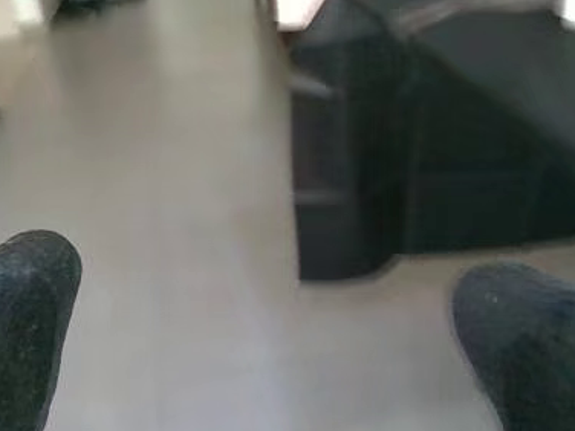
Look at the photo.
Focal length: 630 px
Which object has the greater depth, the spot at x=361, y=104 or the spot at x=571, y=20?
spot at x=361, y=104
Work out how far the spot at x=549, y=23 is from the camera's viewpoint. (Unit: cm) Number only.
59.8
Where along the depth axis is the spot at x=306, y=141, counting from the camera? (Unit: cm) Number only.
95.1
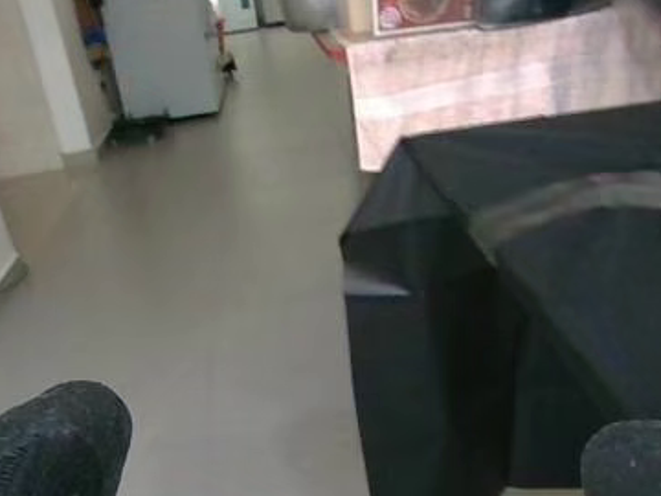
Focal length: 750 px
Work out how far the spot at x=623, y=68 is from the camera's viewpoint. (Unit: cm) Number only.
133.4
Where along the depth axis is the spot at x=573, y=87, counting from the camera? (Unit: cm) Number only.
134.2
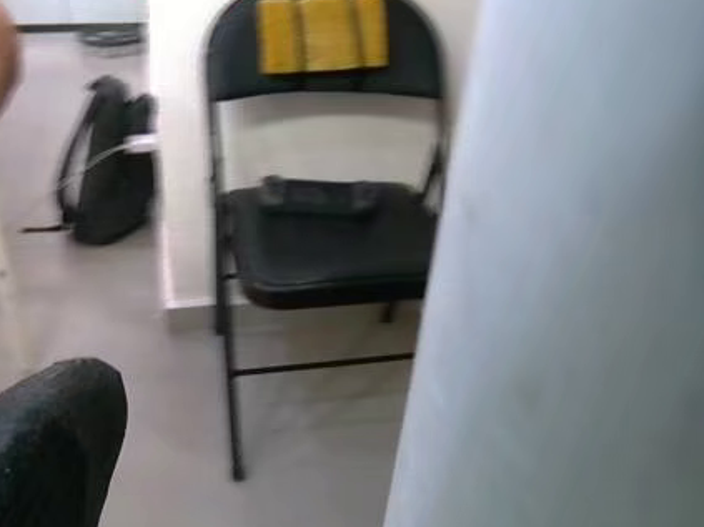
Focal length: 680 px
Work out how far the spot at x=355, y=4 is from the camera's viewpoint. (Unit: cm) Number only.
106.8
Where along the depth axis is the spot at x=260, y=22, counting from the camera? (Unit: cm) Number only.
105.4
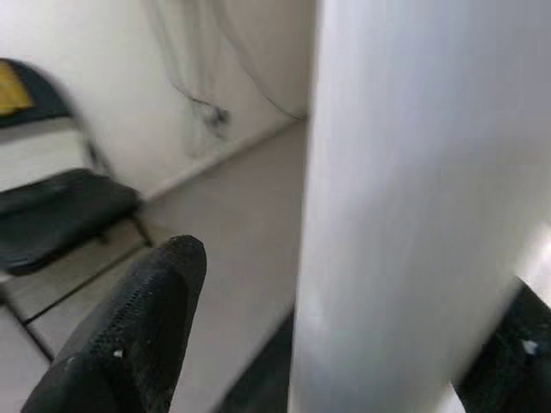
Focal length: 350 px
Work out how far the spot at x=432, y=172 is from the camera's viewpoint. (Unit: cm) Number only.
5.4
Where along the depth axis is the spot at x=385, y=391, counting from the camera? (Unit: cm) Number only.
6.7
